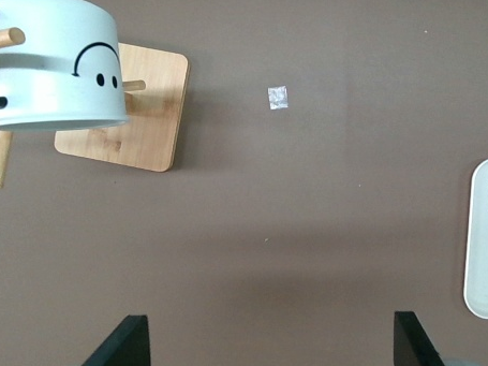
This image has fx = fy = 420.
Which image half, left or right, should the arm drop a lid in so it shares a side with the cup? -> Left.
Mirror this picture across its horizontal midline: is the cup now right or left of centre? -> Left.
